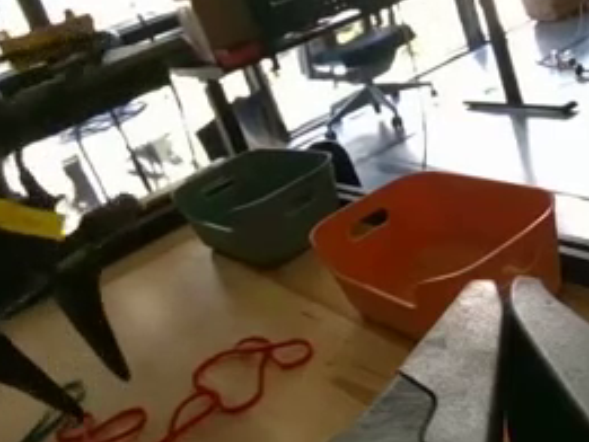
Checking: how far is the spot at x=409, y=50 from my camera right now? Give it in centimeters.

approx. 387.3 centimeters

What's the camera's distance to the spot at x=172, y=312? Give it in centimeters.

approx. 60.7 centimeters

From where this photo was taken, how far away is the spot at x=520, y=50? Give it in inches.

approx. 168.9 inches

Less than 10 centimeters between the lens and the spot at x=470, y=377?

yes

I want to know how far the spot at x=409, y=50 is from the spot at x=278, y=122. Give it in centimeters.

approx. 81.4 centimeters

